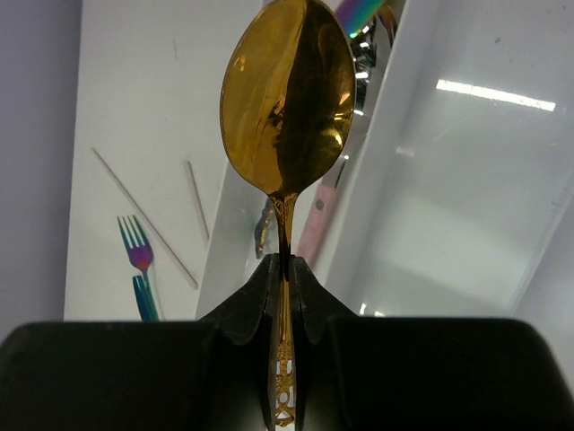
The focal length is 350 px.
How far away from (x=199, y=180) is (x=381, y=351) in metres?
0.284

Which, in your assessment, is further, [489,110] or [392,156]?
[392,156]

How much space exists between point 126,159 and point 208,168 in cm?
13.6

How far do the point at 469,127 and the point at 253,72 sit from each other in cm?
11.4

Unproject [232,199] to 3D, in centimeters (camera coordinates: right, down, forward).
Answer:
(-3.5, -1.0, 24.0)

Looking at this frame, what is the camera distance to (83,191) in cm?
44.9

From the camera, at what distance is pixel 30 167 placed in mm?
462

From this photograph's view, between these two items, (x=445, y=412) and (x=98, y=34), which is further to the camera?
(x=98, y=34)

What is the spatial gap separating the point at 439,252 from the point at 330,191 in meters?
0.070

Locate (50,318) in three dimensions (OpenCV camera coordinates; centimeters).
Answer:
(-37.1, 16.6, 55.5)

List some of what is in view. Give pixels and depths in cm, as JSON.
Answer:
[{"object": "gold spoon", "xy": [287, 99], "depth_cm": 10.9}]

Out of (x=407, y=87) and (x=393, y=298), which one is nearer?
(x=407, y=87)

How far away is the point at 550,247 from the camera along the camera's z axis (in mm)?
152

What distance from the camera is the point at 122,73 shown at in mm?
363

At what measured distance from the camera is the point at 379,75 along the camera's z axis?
6.62 inches

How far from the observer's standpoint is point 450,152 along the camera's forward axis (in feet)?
0.565

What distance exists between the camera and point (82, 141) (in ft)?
1.434

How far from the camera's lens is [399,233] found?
0.193 m
